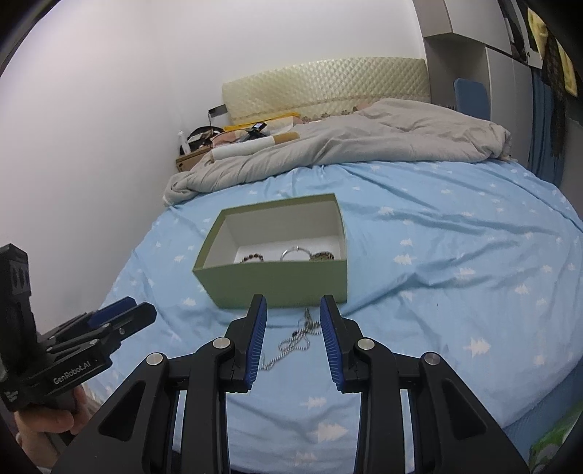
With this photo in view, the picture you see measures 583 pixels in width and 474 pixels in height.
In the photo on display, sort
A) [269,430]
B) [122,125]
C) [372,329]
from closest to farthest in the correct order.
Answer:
[269,430] → [372,329] → [122,125]

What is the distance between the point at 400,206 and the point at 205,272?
476 mm

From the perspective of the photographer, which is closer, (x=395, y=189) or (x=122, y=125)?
(x=395, y=189)

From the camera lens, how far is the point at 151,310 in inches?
6.22

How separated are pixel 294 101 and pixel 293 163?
115.2 cm

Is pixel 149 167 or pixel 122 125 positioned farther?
pixel 149 167

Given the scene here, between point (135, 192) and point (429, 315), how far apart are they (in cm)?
156.5

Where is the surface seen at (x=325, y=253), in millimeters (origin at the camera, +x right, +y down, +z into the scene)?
(72, 19, 446)

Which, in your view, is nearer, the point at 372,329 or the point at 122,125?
the point at 372,329

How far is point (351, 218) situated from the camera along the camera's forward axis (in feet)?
1.729

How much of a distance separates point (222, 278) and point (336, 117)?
1.336 meters

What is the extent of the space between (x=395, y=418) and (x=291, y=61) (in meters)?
2.060

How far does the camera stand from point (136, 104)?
1.068 metres

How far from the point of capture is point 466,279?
309mm

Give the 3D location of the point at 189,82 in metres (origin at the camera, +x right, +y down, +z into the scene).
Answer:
(-0.913, -1.464, 1.496)

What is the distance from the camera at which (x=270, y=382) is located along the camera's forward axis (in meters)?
0.276

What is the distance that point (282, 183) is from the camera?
73.3 cm

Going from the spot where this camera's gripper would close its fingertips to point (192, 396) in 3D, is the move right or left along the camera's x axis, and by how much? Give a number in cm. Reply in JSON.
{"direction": "left", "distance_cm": 3.0}

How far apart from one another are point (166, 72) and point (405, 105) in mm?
1935

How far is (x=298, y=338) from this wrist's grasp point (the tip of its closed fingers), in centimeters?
22.5

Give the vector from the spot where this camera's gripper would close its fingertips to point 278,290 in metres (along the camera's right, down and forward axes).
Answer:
(-0.018, 0.038, 0.220)

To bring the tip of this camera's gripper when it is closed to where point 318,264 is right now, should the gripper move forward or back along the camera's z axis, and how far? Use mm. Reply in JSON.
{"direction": "forward", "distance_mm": 175}

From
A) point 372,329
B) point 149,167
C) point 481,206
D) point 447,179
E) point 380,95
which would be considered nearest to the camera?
point 372,329

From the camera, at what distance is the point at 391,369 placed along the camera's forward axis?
0.205 feet

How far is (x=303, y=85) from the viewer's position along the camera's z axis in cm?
148.3

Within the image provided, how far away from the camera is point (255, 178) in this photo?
82.6 centimetres

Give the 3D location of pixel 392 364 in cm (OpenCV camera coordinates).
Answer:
(3.6, 4.3, 6.5)
